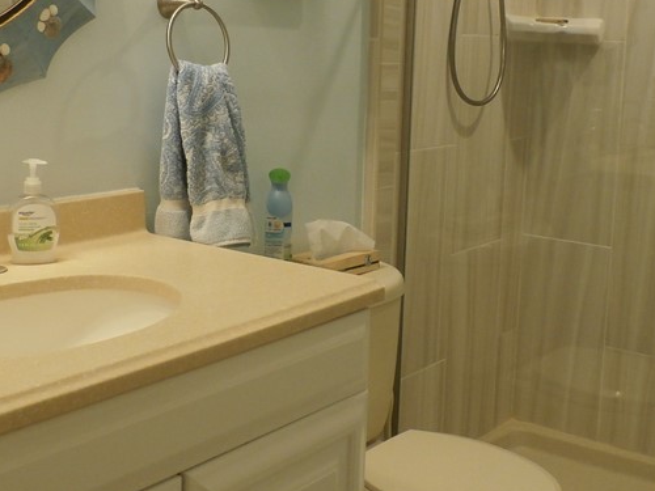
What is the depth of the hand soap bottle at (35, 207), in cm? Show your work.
Edges: (34, 158), (34, 263)
Actual size ≈ 16.2 cm
Apparent size = 263 - 158 = 105 px
Focal length ≈ 970 px
Distance = focal length · actual size / apparent size = 970 · 16.2 / 105 = 149.7 cm
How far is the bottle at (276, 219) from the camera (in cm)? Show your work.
Edges: (281, 168), (277, 258)
Actual size ≈ 18.0 cm
Apparent size = √((281 - 277)² + (258 - 168)²) = 90 px
Distance = focal length · actual size / apparent size = 970 · 18.0 / 90 = 194.0 cm
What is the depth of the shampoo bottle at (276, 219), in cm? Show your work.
Edges: (280, 168), (277, 258)
Actual size ≈ 17.9 cm
Apparent size = √((280 - 277)² + (258 - 168)²) = 90 px
Distance = focal length · actual size / apparent size = 970 · 17.9 / 90 = 192.9 cm
